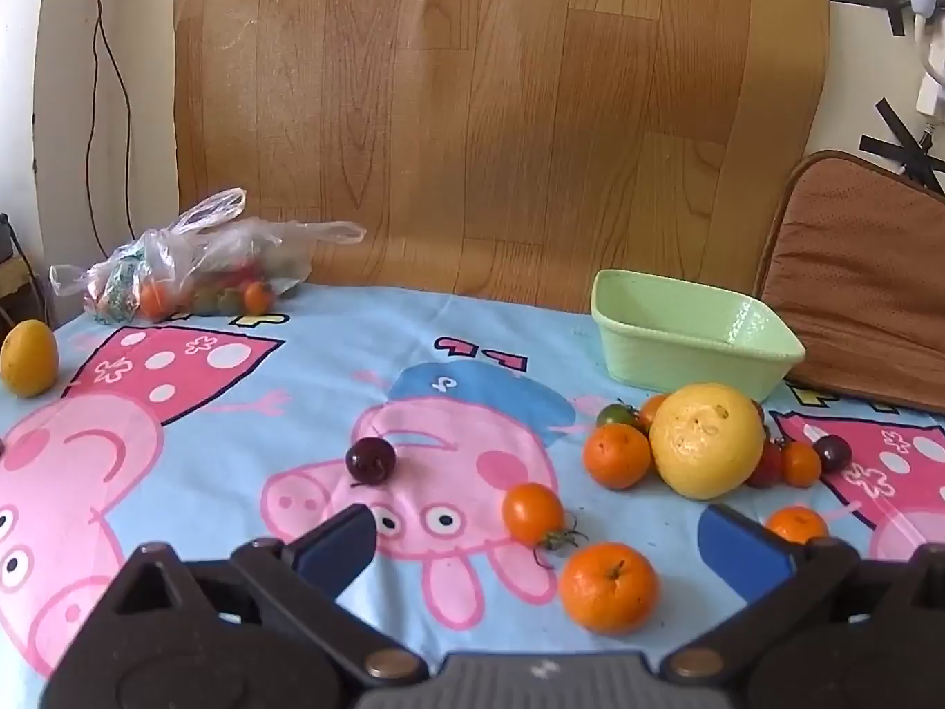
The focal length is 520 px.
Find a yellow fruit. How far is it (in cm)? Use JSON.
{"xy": [705, 430], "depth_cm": 26.5}
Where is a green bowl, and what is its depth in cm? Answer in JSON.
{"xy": [640, 309], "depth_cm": 51.0}
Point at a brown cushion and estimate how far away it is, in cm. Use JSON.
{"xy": [885, 277], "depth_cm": 50.6}
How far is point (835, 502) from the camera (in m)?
0.292
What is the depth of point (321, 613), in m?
0.070
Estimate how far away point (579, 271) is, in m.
0.564
